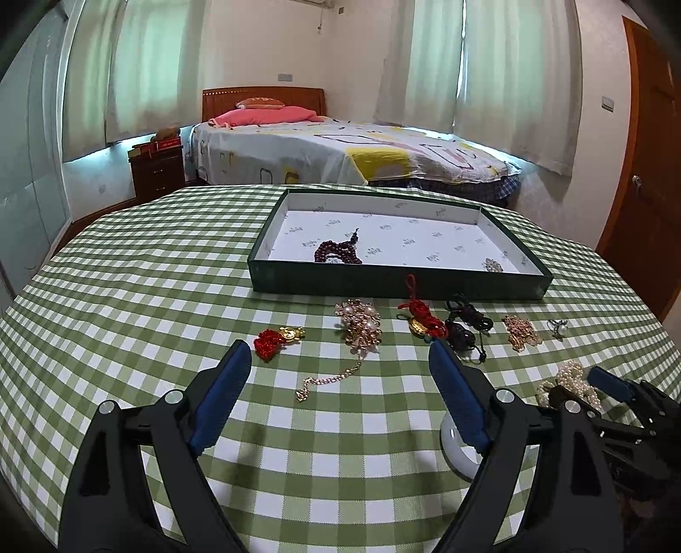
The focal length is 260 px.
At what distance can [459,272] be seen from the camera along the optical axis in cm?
22.2

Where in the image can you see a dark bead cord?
(466, 323)

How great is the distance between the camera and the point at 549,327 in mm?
213

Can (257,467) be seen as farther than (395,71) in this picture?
No

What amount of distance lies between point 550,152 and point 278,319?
176.8 cm

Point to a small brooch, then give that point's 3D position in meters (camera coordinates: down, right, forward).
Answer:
[494, 265], at (-0.012, 0.192, 0.290)

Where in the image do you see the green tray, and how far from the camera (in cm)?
[400,285], 23.0 cm

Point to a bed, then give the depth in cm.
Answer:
[362,153], 59.1 cm

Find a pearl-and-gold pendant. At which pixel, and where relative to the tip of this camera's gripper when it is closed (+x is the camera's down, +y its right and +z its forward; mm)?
[360,325], offset (3, 14, 62)

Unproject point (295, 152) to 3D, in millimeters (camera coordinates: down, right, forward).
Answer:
(-359, -135, 703)

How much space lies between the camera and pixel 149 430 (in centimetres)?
5.2

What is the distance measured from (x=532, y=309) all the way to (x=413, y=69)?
2.110 metres

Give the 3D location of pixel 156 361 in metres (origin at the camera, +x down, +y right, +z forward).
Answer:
(0.067, -0.141, 0.156)

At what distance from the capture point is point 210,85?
1.729m

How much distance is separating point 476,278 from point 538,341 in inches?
3.65

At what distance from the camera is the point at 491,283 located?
231 millimetres

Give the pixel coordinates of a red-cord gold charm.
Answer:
(419, 319)

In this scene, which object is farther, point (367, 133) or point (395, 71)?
point (395, 71)

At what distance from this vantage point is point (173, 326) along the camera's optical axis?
0.617 feet

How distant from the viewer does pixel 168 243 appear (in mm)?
299

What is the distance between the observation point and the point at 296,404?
0.489 feet

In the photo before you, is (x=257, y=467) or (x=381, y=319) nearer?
(x=257, y=467)

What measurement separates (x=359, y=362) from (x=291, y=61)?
9.982 feet
